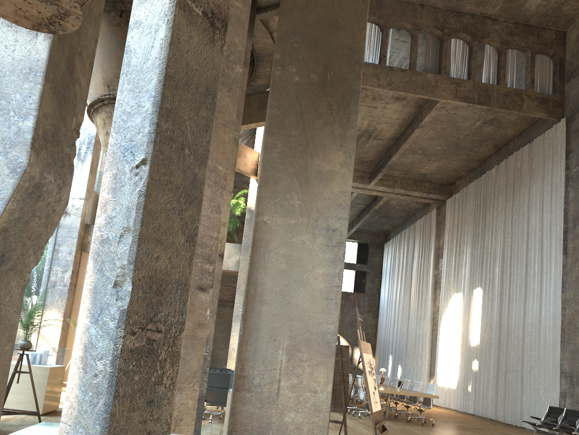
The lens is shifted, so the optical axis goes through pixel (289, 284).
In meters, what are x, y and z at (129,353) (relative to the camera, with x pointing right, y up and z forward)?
(-0.61, -0.26, 1.88)

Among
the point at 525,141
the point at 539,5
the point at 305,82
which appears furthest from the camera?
the point at 525,141

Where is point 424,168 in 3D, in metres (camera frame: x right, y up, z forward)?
(5.45, 4.67, 19.99)

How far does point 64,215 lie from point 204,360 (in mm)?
7578

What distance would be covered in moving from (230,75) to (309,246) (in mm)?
2008

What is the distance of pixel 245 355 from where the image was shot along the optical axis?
5.45 metres

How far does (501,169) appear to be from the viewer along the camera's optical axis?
17.0m

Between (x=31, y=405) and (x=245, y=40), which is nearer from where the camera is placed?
(x=245, y=40)

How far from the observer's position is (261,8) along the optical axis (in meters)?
7.56

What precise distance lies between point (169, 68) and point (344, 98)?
4.35 meters

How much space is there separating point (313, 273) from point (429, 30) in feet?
38.4

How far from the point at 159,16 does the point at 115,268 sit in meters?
1.08

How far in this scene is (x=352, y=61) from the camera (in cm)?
608

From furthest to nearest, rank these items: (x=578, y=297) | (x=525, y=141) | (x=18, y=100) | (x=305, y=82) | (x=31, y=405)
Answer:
1. (x=525, y=141)
2. (x=578, y=297)
3. (x=31, y=405)
4. (x=305, y=82)
5. (x=18, y=100)

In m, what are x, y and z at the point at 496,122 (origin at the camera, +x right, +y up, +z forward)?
(6.58, 5.17, 15.81)

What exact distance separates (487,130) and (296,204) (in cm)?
1313

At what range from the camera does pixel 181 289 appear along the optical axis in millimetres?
2078

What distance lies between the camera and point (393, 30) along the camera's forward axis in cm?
1846

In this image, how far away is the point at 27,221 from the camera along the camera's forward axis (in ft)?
18.7

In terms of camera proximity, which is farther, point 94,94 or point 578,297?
point 578,297

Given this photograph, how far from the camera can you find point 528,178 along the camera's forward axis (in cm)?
1518

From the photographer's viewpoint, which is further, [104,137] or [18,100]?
[104,137]

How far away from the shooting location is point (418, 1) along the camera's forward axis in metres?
14.1
